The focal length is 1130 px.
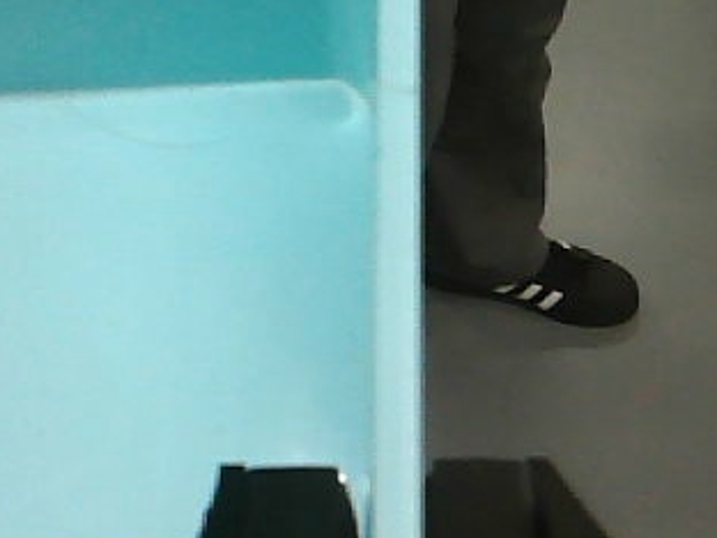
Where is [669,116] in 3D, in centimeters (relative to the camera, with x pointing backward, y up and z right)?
(-155.9, 21.1, 42.9)

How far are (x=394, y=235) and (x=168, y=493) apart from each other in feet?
0.348

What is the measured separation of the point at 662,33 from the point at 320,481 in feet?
5.404

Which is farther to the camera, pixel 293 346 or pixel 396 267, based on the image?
pixel 293 346

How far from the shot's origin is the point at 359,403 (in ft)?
0.791

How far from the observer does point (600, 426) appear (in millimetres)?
1303

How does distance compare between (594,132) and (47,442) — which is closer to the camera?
(47,442)

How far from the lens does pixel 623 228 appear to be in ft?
4.781

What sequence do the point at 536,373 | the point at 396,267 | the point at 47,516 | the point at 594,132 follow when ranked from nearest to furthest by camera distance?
the point at 396,267, the point at 47,516, the point at 536,373, the point at 594,132

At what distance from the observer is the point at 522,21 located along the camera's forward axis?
3.462 feet

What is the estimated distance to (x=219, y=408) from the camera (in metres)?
0.224

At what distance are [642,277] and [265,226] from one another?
1.230 metres

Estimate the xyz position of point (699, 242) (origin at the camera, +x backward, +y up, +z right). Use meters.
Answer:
(-1.439, 0.034, 0.432)

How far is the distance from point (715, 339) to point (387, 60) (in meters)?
1.294

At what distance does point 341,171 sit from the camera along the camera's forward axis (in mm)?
254

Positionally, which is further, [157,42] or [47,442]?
[157,42]

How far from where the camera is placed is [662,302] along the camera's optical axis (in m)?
1.391

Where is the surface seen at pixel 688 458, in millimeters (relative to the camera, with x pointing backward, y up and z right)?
(-1269, -210, 366)

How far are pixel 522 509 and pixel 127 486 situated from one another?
0.428 ft

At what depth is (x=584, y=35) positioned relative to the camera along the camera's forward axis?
1.656 metres

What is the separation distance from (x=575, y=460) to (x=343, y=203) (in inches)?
42.56

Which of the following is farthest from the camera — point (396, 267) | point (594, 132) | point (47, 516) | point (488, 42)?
point (594, 132)

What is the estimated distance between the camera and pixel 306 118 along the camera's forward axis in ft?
0.856
